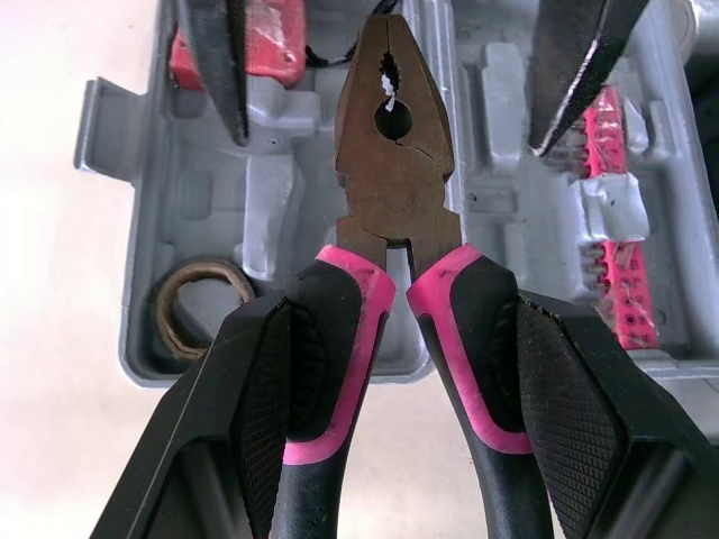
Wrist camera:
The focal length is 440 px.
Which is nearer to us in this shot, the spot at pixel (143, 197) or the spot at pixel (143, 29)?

For the spot at pixel (143, 197) versus the spot at pixel (143, 29), closer to the camera is the spot at pixel (143, 197).

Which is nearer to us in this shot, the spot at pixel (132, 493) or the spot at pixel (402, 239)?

For the spot at pixel (132, 493) versus the spot at pixel (402, 239), closer to the camera is the spot at pixel (132, 493).

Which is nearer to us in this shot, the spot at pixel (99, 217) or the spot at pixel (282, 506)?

For the spot at pixel (99, 217) versus the spot at pixel (282, 506), closer to the camera is the spot at pixel (282, 506).

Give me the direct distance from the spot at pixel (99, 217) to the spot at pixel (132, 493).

The real-world distance between the spot at pixel (99, 217) and the spot at pixel (132, 493) is approximately 6.5 inches.

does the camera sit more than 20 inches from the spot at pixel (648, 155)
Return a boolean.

false

